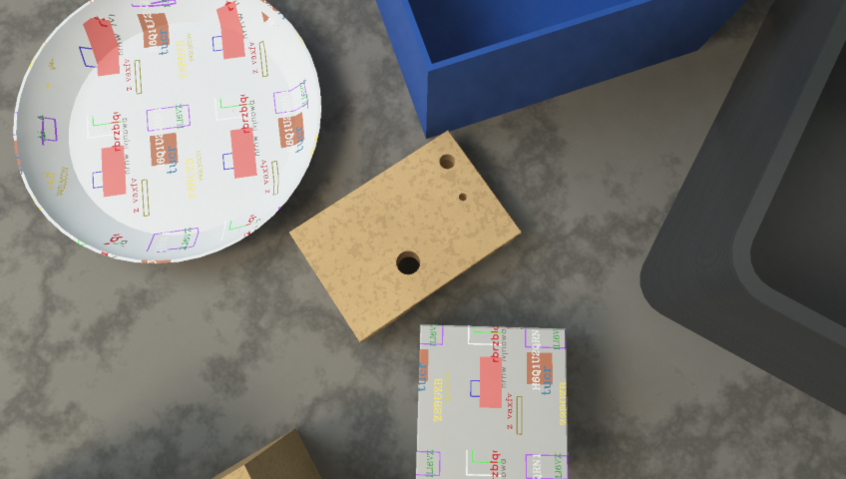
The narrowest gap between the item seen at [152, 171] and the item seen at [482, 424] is 11cm.
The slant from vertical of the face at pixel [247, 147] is 90°.
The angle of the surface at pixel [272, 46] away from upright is 49°.
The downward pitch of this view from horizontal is 80°.
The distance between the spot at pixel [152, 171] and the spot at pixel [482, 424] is 25cm.
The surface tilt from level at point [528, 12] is 0°.
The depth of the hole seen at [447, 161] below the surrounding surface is 1cm.
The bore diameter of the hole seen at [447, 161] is 1cm.
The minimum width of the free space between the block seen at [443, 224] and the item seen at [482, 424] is 1cm.
